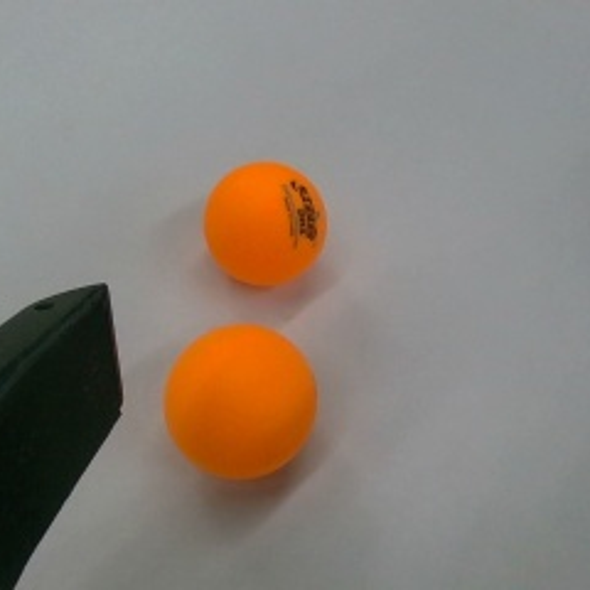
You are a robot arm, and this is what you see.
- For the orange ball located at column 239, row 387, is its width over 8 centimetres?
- no
